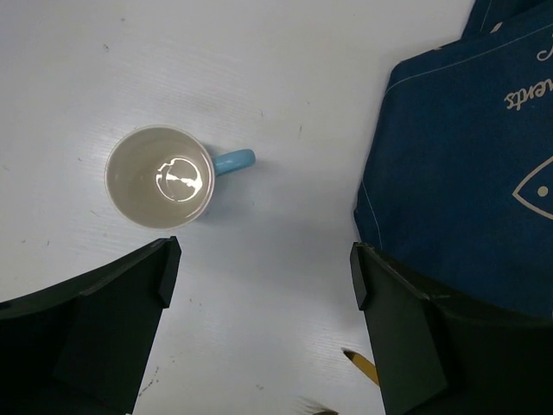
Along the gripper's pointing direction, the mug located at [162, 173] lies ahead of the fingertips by 171 millimeters.
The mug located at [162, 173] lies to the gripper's left.
